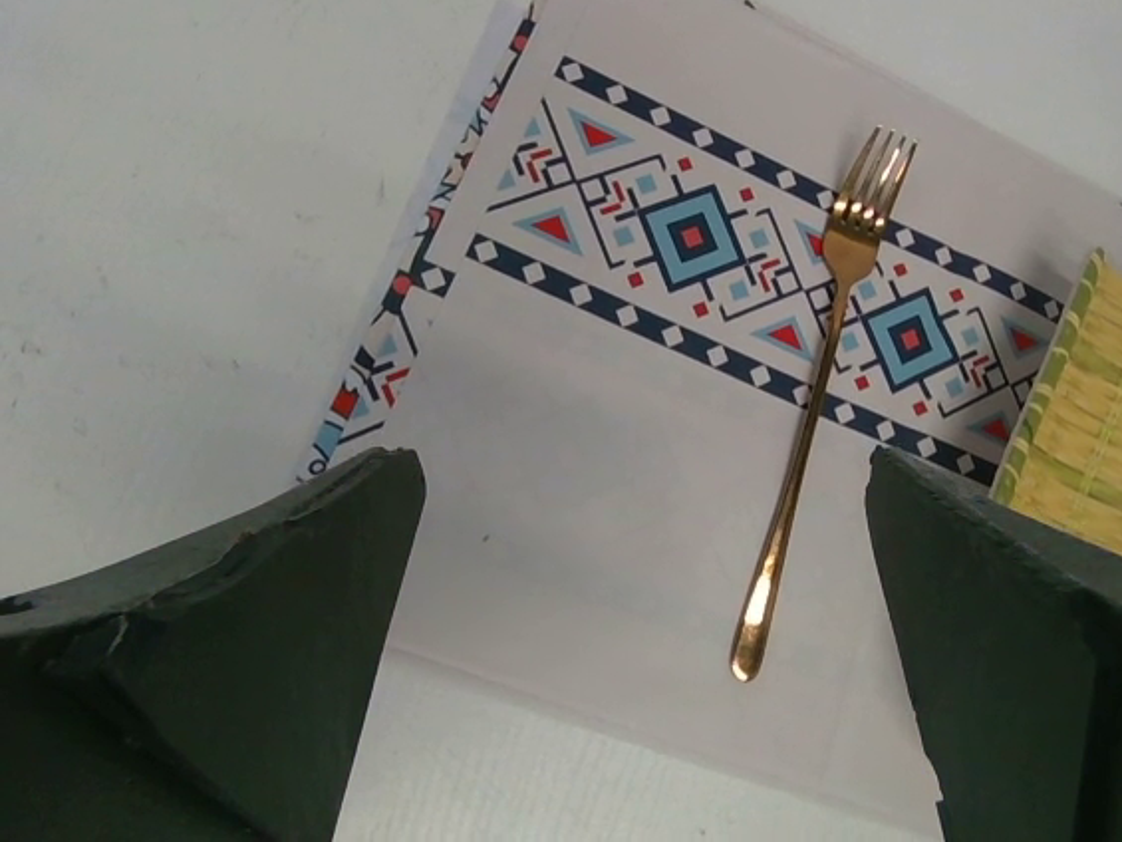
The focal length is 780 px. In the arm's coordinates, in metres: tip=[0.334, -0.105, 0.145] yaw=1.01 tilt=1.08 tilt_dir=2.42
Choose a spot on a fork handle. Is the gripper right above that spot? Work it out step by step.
Fork handle: at (761, 598)
Where the gripper would land: (538, 488)
Error right in the picture ~ 0.082 m
Error up in the picture ~ -0.038 m
Picture right, in the arm's axes = (cos(yaw), sin(yaw)) = (cos(1.01), sin(1.01)) = (0.532, 0.847)
Picture up, in the arm's axes = (-sin(yaw), cos(yaw)) = (-0.847, 0.532)
Move = error right * picture right + error up * picture up = 0.082 * (0.532, 0.847) + (-0.038) * (-0.847, 0.532) = (0.076, 0.049) m
Target = tip + move = (0.334, -0.105) + (0.076, 0.049) = (0.410, -0.056) m
Length of the move = sqrt(0.076**2 + 0.049**2) = 0.090 m
Lined up (within 0.02 m)? 0.090 >= 0.02, so no
